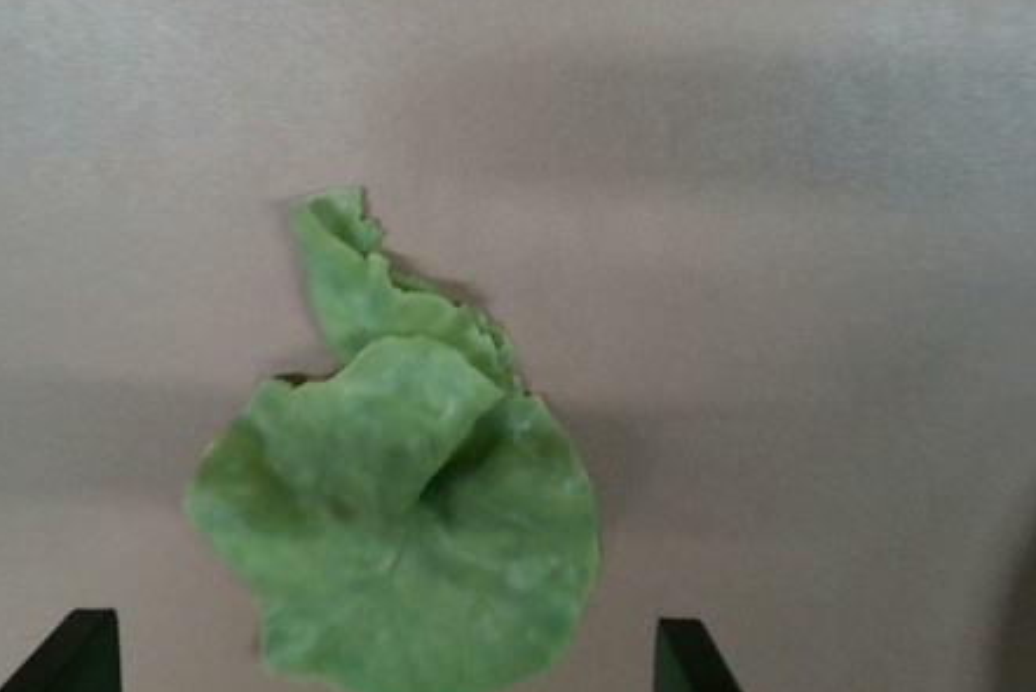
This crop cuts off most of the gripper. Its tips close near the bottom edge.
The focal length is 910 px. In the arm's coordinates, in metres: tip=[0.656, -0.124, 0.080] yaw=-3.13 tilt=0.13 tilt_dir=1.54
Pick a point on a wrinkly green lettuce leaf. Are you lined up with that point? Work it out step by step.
Wrinkly green lettuce leaf: at (399, 505)
Spot straight below the gripper: (405, 508)
Gap right in the picture: about -0.002 m
Gap up in the picture: about 0.001 m
Picture right, in the arm's axes = (cos(yaw), sin(yaw)) = (cos(-3.13), sin(-3.13)) = (-1.000, -0.012)
Picture up, in the arm's axes = (-sin(yaw), cos(yaw)) = (0.012, -1.000)
Move = gap right * picture right + gap up * picture up = -0.002 * (-1.000, -0.012) + 0.001 * (0.012, -1.000) = (0.002, -0.001) m
New position = tip + move = (0.656, -0.124) + (0.002, -0.001) = (0.658, -0.125) m
Length of the move = sqrt(0.002^2 + (-0.001)^2) = 0.002 m
Lined up (within 0.02 m)? 0.002 < 0.02, so yes
